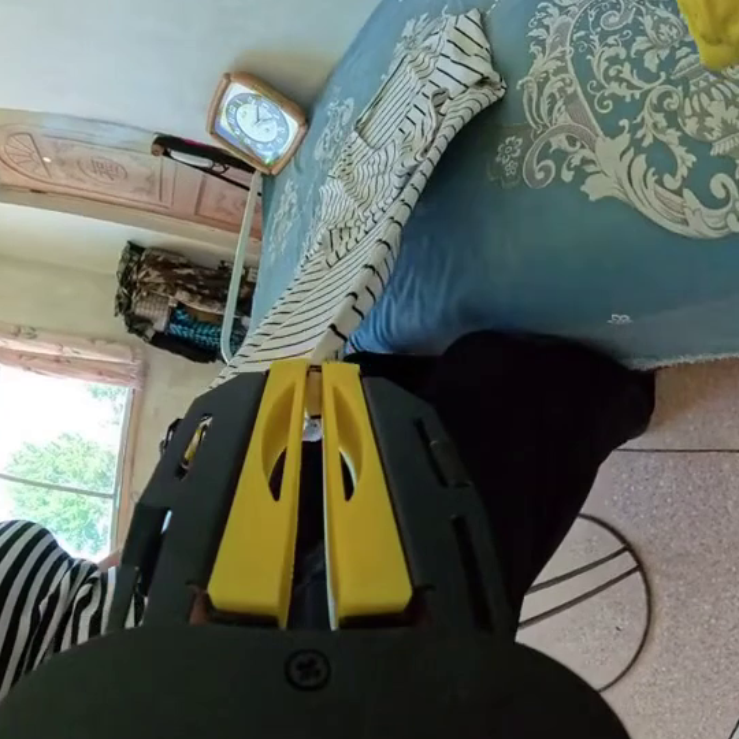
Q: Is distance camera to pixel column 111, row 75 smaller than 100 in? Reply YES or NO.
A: YES
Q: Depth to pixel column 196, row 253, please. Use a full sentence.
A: The camera is separated from pixel column 196, row 253 by 287 cm.
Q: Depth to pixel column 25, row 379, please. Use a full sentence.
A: Looking through the camera, pixel column 25, row 379 is about 291 cm away.
